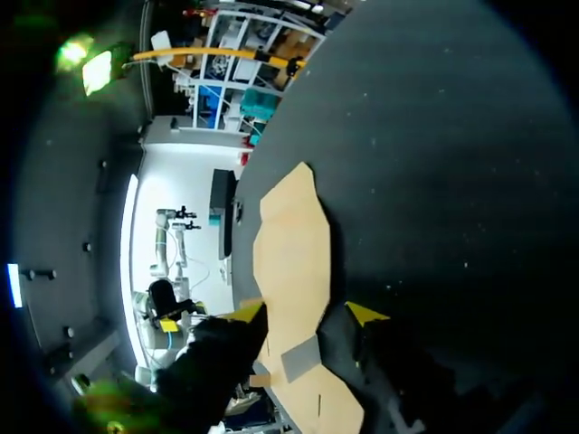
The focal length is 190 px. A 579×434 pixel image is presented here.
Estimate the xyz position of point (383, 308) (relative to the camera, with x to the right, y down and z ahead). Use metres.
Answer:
(0.051, 0.049, 0.107)

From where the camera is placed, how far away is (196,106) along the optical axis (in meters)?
2.154

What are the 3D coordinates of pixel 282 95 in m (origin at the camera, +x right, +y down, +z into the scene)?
(-0.293, -1.988, 2.209)

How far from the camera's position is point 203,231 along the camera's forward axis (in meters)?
2.926

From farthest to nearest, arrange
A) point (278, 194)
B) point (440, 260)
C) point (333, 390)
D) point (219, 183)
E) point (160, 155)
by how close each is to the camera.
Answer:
point (160, 155)
point (219, 183)
point (278, 194)
point (333, 390)
point (440, 260)

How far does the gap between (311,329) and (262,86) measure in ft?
9.751

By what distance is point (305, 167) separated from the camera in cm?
20.2

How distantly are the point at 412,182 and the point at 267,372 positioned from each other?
1.438 feet

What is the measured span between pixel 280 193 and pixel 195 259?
10.338ft

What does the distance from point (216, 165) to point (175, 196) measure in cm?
95.9

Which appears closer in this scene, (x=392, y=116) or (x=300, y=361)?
(x=392, y=116)

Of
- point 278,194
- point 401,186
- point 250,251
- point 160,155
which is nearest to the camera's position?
point 401,186

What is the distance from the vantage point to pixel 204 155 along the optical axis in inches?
119.46

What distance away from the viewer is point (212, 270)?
2.908m

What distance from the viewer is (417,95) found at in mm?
81

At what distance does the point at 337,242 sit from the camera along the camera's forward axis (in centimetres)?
15.5

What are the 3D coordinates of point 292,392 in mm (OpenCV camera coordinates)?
(-16, 249, 216)

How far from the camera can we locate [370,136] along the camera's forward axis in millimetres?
122

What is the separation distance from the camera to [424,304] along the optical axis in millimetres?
82

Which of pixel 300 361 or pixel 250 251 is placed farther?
pixel 250 251

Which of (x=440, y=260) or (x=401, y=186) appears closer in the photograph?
(x=440, y=260)

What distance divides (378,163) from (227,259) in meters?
2.879

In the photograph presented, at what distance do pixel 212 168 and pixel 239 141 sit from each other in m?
0.722
